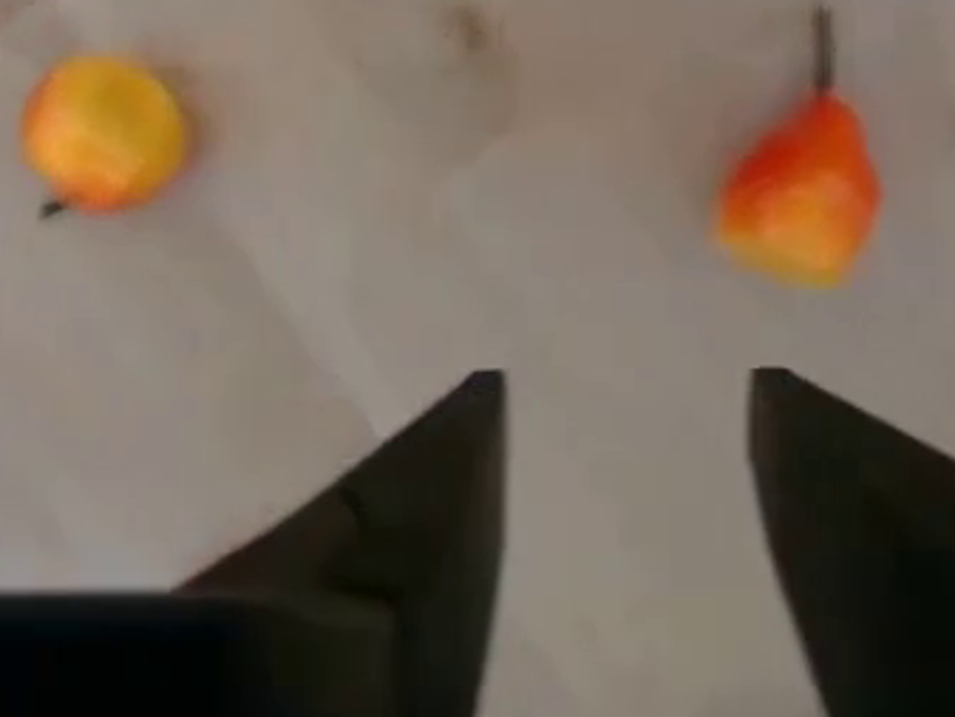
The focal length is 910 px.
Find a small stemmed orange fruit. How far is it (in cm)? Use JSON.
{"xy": [109, 134], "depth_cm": 17.8}
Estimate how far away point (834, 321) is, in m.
0.199
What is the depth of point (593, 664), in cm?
24.1
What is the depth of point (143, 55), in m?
0.199
